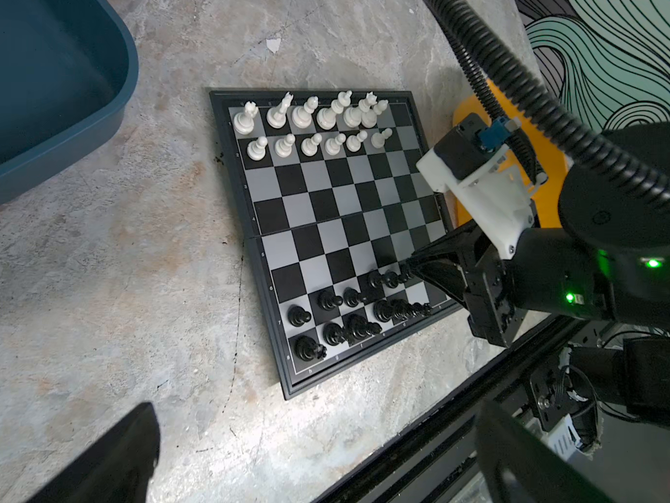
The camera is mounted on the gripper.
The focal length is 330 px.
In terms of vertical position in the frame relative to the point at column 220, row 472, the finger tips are further up.
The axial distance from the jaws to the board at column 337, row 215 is 22.8 cm.
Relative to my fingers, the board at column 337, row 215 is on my right.
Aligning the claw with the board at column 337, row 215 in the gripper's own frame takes 2.5 cm right and 4.6 cm down.
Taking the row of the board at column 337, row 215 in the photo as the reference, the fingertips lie below it.
